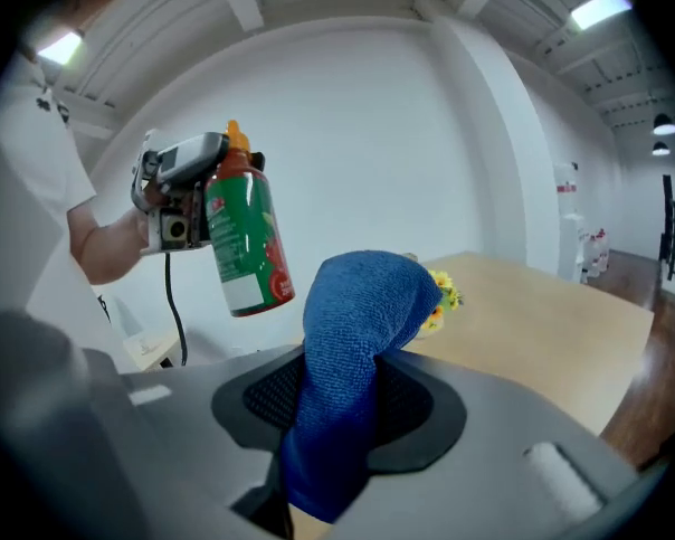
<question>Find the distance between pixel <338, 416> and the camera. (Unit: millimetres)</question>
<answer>approximately 72 millimetres</answer>
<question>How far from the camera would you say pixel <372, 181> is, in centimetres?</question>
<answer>approximately 85.2 centimetres</answer>
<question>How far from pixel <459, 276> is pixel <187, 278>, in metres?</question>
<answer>approximately 1.635 metres</answer>
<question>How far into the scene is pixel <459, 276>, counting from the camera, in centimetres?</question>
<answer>approximately 63.7 centimetres</answer>
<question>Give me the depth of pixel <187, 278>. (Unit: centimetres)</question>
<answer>approximately 97.5 centimetres</answer>
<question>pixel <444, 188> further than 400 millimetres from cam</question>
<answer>yes</answer>
